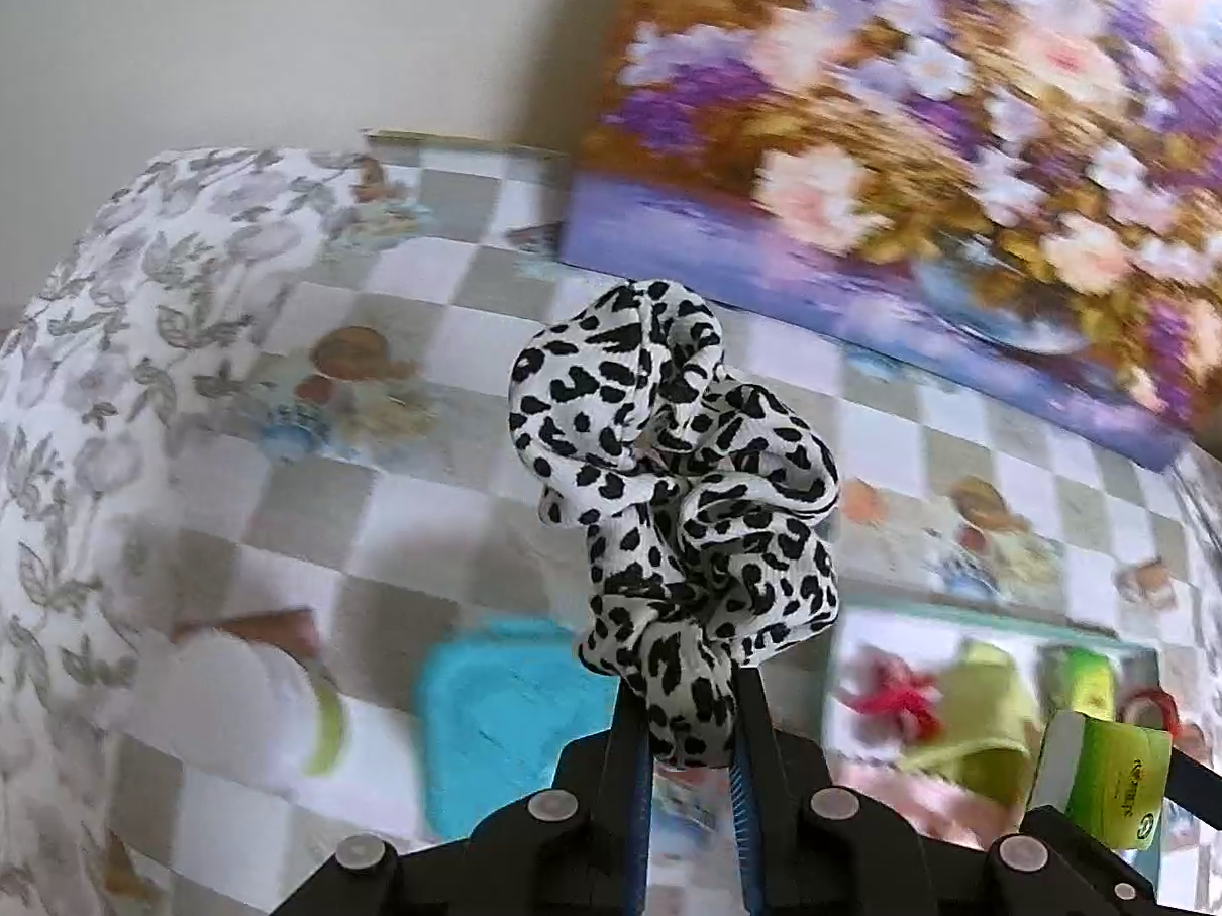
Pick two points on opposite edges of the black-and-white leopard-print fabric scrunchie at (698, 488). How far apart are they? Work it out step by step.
Physical size ≈ 7.6 cm
Opposite edges: (530, 340), (781, 649)
Size in pixels = √((781 - 530)² + (649 - 340)²) = 398 px
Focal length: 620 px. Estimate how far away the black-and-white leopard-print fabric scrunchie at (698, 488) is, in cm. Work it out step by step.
Depth = focal length · physical size / size in pixels = 620 · 7.6 / 398 = 11.8 cm
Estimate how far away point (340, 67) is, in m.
0.345
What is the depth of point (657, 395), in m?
0.120
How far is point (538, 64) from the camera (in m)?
0.364
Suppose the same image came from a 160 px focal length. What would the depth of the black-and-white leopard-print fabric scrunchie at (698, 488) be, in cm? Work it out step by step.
Depth = focal length · physical size / size in pixels = 160 · 7.6 / 398 = 3.1 cm
